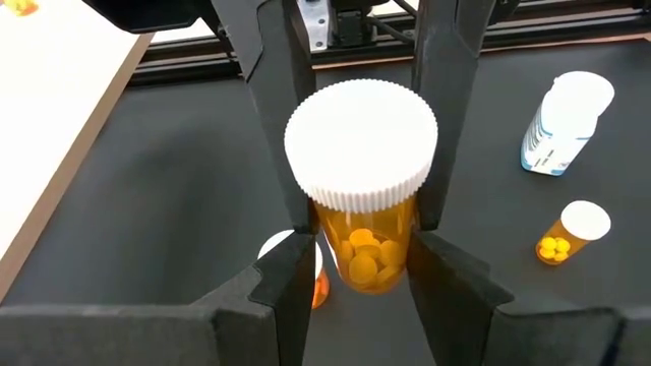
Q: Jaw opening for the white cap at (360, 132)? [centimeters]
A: 2.6
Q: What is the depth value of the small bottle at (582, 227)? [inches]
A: 8.6
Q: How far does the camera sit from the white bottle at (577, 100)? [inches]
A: 9.9
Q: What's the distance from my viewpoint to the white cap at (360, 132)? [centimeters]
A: 5.9
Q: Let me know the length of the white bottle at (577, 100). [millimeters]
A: 89
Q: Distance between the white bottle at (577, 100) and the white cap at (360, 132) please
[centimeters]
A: 27.3
